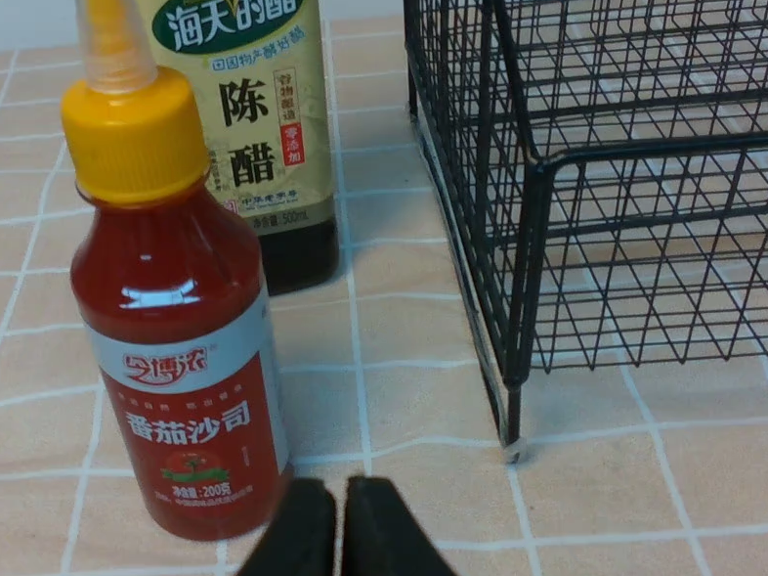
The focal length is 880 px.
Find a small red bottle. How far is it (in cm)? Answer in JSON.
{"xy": [175, 332], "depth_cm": 22.0}
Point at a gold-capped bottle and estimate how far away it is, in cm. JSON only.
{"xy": [259, 107], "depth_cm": 30.8}
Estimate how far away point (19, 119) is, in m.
0.495
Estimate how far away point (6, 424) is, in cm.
32.3
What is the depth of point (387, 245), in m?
0.385
